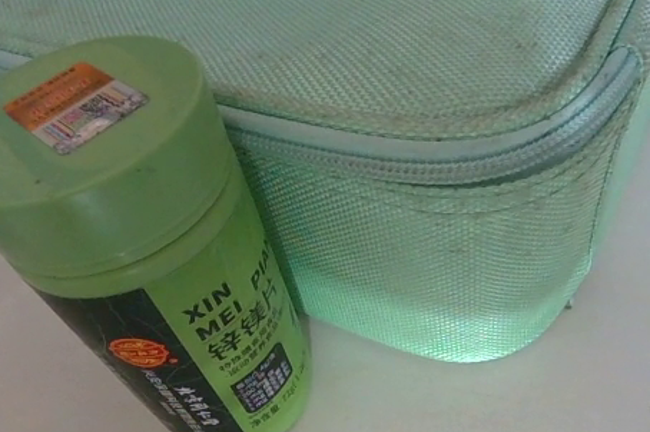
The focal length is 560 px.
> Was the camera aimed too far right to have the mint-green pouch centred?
No
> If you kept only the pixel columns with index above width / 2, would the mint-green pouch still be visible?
Yes
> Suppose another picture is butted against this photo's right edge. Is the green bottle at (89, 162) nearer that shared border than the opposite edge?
No
